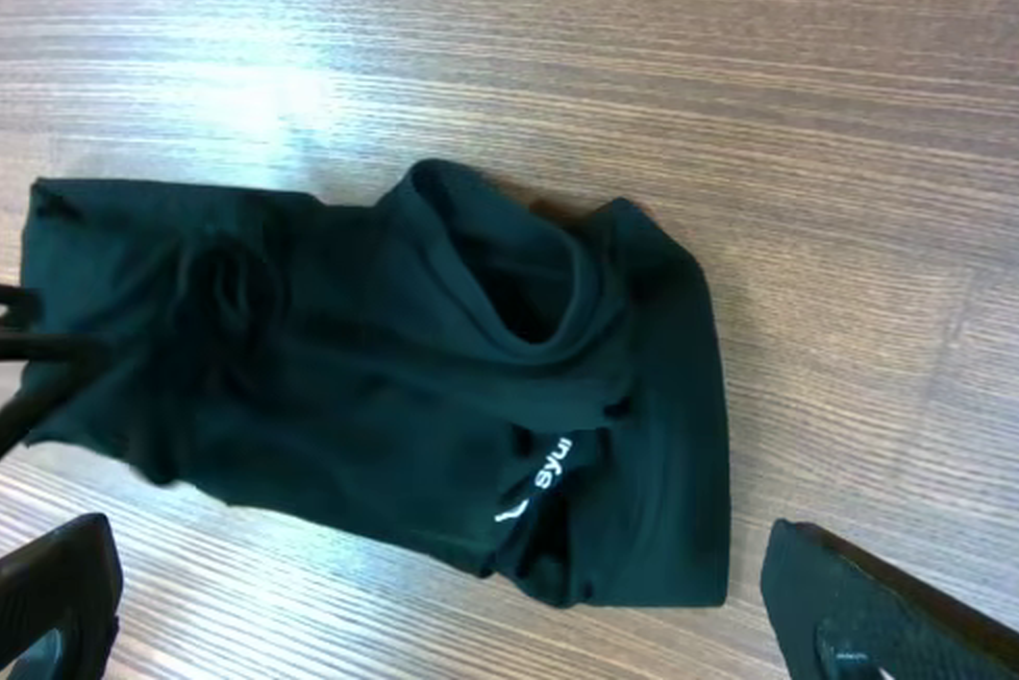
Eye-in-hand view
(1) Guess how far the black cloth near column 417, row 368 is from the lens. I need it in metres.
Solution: 0.329 m.
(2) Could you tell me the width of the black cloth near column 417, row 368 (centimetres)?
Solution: 20.1 cm.
